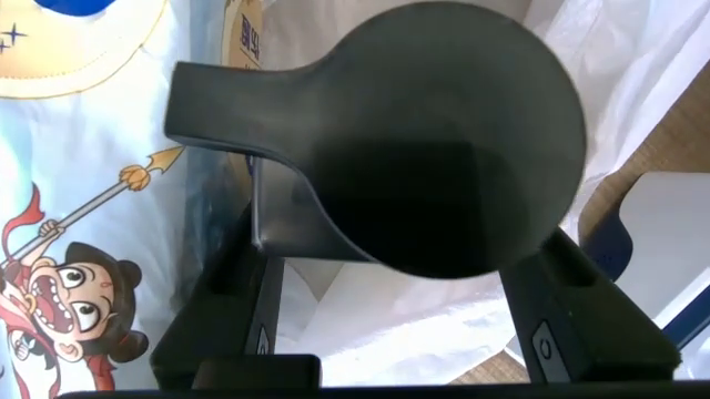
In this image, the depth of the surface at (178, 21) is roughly 0.066m.
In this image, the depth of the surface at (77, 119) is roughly 0.060m.
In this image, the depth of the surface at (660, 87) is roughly 0.160m.
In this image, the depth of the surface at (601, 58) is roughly 0.158m.
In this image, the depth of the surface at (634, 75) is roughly 0.159m.
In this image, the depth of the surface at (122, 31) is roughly 0.062m.
